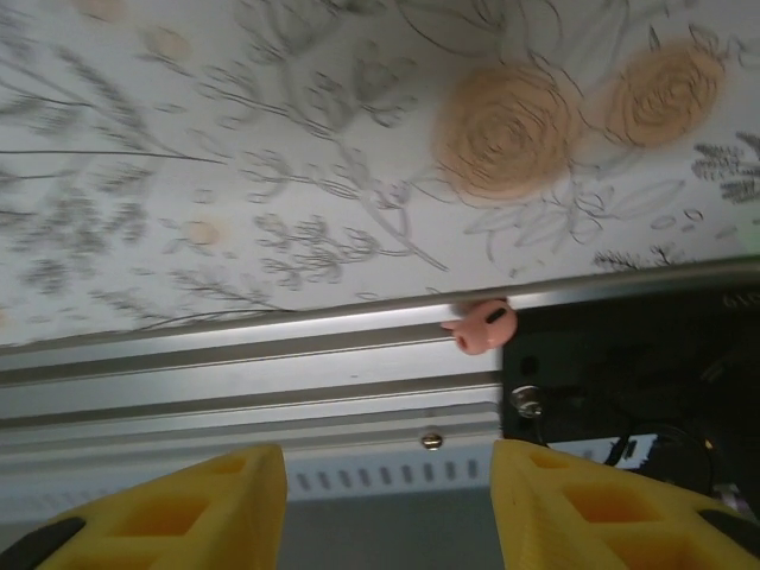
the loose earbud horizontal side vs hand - right
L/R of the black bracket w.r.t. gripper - right
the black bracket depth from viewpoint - 18.4 cm
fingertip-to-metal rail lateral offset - left by 6.1 cm
